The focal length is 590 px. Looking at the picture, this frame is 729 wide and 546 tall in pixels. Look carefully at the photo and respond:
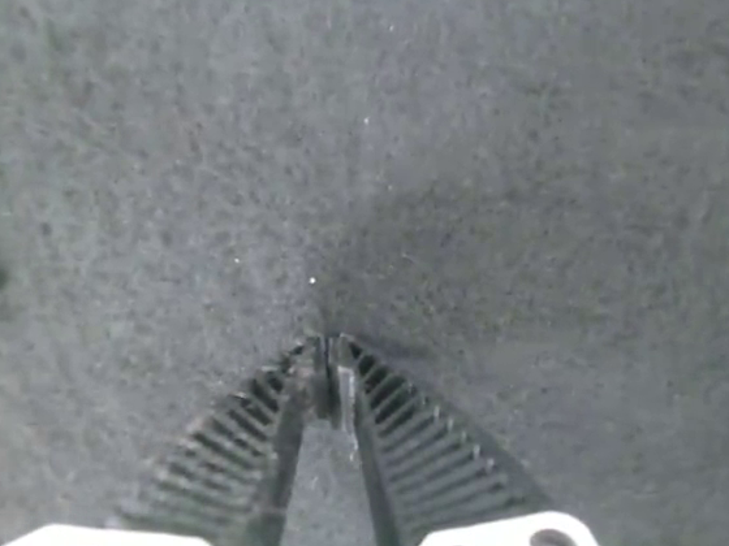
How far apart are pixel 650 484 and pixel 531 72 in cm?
9.7

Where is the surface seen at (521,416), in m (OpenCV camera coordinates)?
(0.035, 0.032, 0.131)

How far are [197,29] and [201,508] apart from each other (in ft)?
0.27

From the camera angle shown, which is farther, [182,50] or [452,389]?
[452,389]

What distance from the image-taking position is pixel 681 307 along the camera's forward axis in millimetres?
124

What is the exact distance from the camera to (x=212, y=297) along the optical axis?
122mm

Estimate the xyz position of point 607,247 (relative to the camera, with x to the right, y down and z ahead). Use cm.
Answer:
(4.9, -0.5, 12.0)

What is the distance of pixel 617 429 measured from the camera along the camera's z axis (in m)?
0.13

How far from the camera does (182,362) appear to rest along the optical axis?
126 mm

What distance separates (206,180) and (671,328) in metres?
0.10

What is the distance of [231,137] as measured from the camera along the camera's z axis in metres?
0.11

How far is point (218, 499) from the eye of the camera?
0.273 feet

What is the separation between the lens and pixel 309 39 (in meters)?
0.11

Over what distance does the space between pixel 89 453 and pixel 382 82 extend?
0.10 metres

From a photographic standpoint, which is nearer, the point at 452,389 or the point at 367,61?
the point at 367,61

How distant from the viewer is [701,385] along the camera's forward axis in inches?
5.11

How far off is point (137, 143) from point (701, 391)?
0.422 feet

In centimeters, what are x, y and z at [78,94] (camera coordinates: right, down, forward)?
(-5.3, -3.3, 11.0)

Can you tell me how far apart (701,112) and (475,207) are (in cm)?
4.5

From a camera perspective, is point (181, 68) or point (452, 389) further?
point (452, 389)

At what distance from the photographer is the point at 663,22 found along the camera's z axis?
0.354ft
